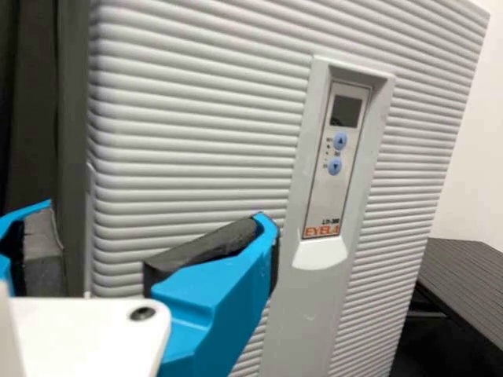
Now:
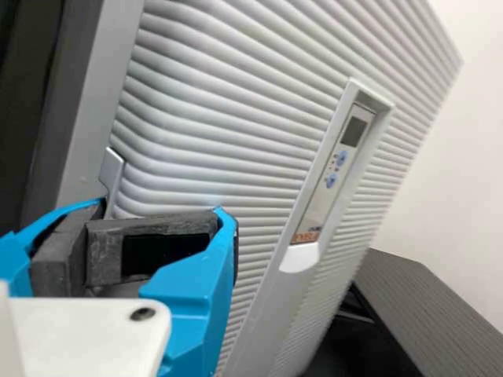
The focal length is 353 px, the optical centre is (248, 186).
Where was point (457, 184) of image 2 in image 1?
out of view
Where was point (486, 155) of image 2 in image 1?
out of view
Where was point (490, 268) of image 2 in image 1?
out of view
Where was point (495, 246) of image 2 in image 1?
out of view
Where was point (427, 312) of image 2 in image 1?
out of view
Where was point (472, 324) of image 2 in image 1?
out of view
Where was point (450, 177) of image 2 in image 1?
out of view
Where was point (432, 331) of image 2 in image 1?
out of view
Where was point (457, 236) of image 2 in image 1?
out of view
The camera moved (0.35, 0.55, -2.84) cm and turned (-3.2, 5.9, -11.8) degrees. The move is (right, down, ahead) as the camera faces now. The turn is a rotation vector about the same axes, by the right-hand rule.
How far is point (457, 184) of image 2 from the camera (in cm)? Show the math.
Same point in image 1: out of view, so can't triangulate
Depth by eye ≈ 63.2 cm
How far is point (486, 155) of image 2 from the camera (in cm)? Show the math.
Same point in image 1: out of view, so can't triangulate
Depth by eye ≈ 62.5 cm
